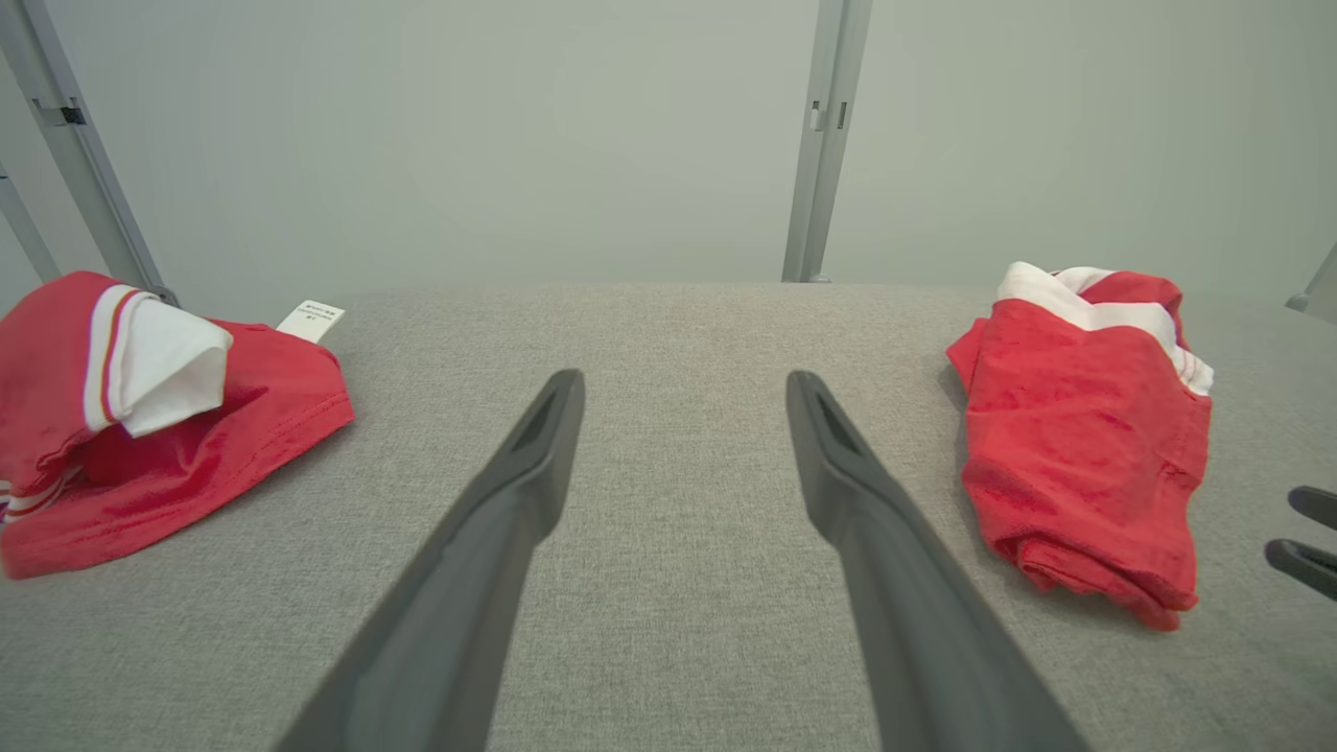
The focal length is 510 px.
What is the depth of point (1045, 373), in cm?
25.8
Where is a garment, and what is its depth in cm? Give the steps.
Location: (1079, 369)
Edge pixels: (967, 436), (1207, 454)
Apparent span = √((1207 - 967)² + (454 - 436)²) = 241 px
True span ≈ 11.4 cm
Distance from the camera = focal length · true span / apparent span = 510 · 11.4 / 241 = 24.1 cm
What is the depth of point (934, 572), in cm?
6.4
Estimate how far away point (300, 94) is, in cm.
64.9
